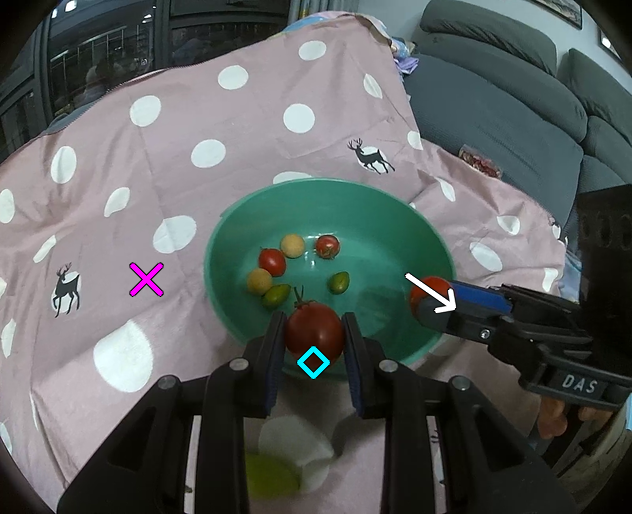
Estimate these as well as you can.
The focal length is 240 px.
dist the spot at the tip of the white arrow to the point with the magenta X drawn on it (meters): 0.301
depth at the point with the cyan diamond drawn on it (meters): 0.100
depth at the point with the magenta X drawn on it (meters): 0.237
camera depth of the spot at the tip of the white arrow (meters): 0.103
